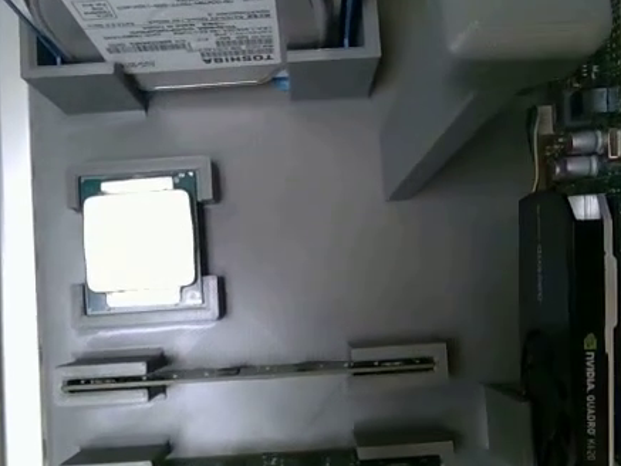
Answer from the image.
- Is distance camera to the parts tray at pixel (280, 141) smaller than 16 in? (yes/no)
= Yes
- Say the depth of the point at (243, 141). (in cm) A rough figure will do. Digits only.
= 23
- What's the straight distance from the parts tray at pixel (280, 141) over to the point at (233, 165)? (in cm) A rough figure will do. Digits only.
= 2
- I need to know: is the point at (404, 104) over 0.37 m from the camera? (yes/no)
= No
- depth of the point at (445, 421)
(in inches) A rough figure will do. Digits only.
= 9
